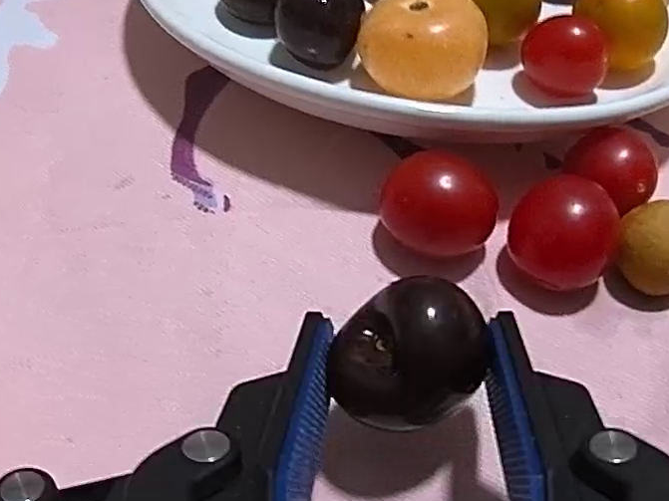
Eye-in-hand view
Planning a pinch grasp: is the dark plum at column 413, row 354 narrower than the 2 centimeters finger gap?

No.

